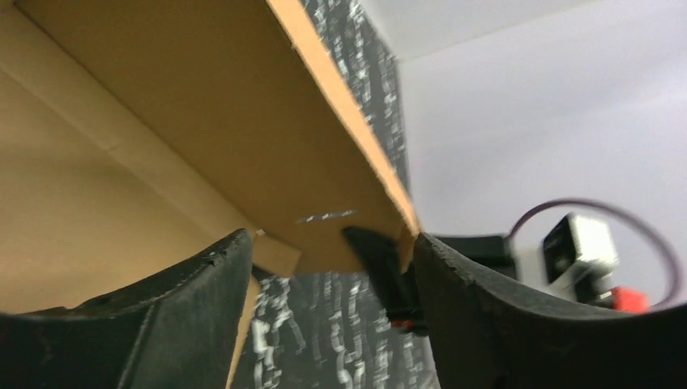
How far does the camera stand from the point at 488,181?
2.485 ft

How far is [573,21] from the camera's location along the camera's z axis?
2.384 feet

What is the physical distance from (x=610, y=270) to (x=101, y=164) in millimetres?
310

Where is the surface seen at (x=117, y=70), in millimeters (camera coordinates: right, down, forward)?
(-115, -66, 181)

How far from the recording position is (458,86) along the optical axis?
81.6cm

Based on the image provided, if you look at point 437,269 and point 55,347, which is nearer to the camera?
point 55,347

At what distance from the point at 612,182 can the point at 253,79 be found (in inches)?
29.63

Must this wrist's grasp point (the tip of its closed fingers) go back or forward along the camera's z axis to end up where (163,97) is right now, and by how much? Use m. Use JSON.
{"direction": "forward", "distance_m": 0.038}

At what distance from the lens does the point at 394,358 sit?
547 millimetres

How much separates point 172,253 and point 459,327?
0.619ft

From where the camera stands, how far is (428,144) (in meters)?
0.828

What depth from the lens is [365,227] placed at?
0.243 meters

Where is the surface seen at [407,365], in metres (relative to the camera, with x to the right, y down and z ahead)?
(0.119, 0.287, 0.595)

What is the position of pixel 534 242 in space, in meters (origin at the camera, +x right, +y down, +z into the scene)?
(0.397, 0.090, 0.701)

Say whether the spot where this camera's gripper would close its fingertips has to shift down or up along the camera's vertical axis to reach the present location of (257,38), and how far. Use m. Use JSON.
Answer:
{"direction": "up", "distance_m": 0.080}

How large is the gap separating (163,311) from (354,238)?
187mm

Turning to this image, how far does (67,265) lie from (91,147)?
0.063 m

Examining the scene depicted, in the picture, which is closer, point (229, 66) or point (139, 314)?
point (139, 314)

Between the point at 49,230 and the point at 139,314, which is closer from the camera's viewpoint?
the point at 139,314

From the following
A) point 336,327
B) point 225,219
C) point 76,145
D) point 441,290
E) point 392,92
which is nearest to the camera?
point 441,290

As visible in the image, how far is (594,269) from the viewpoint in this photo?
21.7 cm

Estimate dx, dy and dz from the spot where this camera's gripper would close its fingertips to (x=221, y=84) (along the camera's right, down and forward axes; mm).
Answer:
(-52, -71, 15)

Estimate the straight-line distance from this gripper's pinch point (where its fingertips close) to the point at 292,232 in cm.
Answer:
13.6

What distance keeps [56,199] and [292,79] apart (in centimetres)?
13.1

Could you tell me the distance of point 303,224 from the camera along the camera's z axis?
0.263 m

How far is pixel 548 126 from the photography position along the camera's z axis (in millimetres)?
720

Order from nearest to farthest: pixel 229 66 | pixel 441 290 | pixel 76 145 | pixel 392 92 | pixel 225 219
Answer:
pixel 441 290 < pixel 229 66 < pixel 76 145 < pixel 225 219 < pixel 392 92
